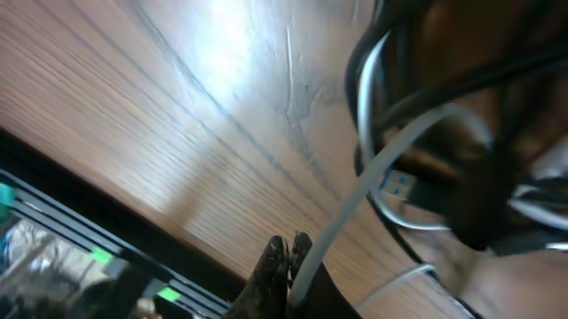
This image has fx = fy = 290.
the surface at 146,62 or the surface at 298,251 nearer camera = the surface at 298,251
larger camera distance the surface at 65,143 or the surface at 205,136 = the surface at 65,143
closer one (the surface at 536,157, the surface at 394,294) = the surface at 536,157
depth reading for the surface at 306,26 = 105 millimeters
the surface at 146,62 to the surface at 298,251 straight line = 109 millimeters
